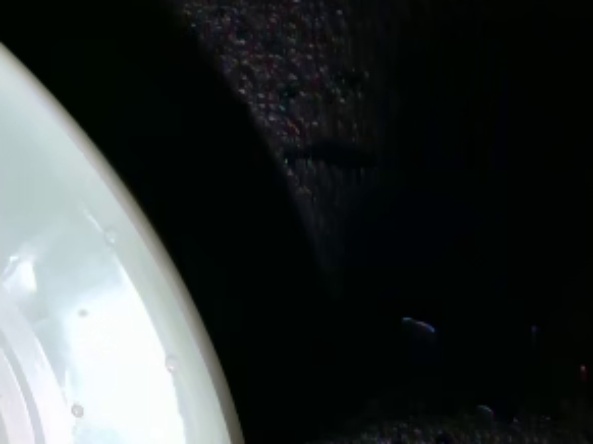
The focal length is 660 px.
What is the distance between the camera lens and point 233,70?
0.093 m

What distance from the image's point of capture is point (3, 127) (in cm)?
9.4

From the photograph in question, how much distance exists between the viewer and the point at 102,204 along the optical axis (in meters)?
0.096

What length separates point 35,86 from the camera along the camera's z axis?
0.091m

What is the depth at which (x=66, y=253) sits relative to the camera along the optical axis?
0.101 meters

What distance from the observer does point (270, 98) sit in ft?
0.306

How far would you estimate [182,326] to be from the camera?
0.098m

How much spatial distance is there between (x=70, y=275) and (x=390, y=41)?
0.059 m

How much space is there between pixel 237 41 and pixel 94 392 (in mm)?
59

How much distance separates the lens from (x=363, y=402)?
10.1cm

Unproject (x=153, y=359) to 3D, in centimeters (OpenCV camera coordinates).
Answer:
(-2.2, 2.2, 10.1)

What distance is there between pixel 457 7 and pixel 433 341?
0.045m

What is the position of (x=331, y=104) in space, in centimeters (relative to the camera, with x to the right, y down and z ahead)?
(0.4, -1.6, 9.2)

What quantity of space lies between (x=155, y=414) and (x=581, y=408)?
64 mm

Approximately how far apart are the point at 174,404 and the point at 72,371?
0.060ft

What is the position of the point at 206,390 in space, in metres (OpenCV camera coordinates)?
(-0.014, 0.026, 0.100)

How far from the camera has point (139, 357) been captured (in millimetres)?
101
